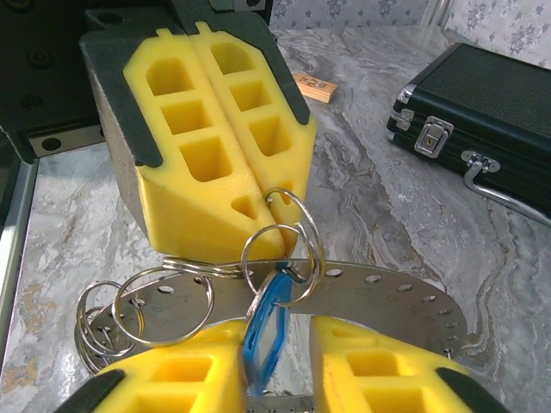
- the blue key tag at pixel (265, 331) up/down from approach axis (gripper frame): Up 0.9 centimetres
